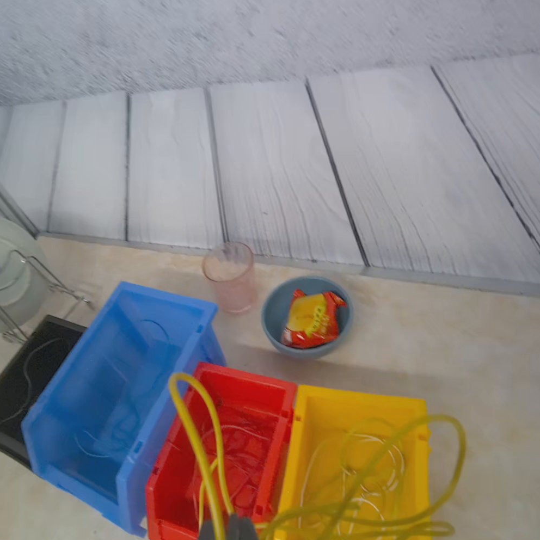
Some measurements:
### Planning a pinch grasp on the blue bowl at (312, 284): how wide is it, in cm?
11.6 cm

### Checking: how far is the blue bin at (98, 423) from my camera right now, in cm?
48.3 cm

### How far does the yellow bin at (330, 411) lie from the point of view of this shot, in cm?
38.0 cm

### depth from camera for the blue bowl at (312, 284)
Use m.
0.507 m

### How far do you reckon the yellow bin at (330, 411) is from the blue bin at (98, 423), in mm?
298 mm

